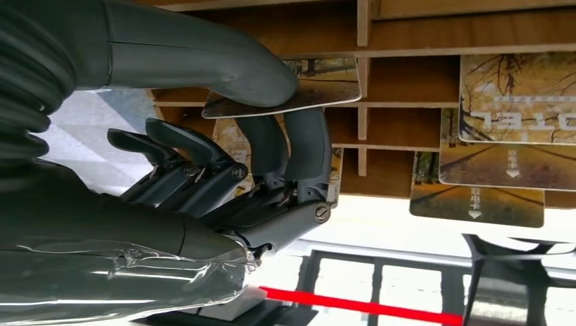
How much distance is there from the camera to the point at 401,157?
174 millimetres
